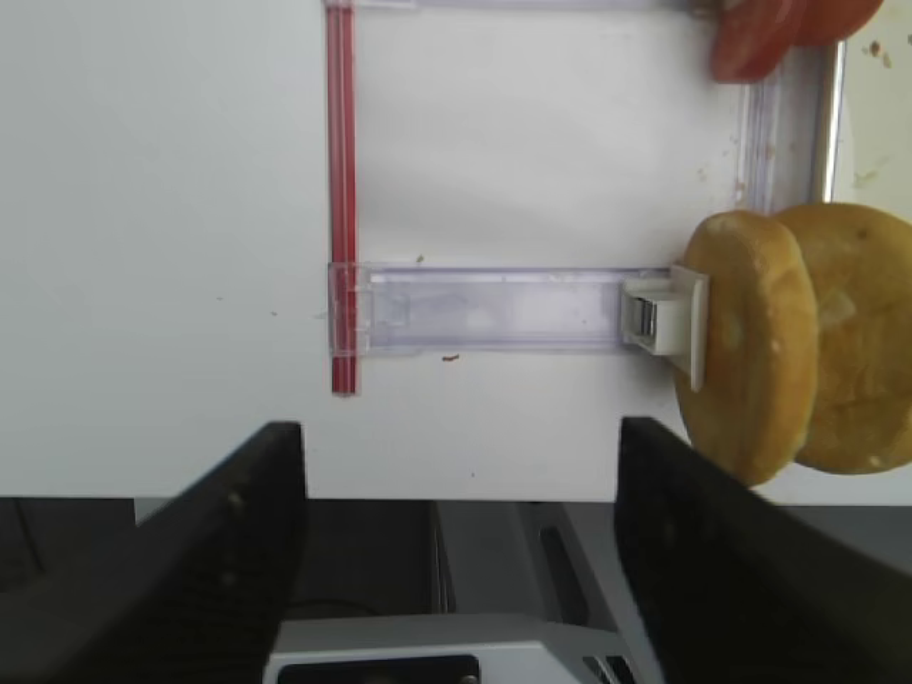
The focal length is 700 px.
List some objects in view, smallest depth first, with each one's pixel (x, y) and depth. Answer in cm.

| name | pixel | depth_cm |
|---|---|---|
| round brown bread | [751, 413] | 21.2 |
| round brown bread | [858, 260] | 22.5 |
| red plastic object | [754, 36] | 23.5 |
| white plastic clip | [663, 317] | 24.8 |
| red plastic object | [339, 20] | 27.1 |
| clear plastic strip | [761, 100] | 28.0 |
| clear plastic strip | [402, 309] | 29.0 |

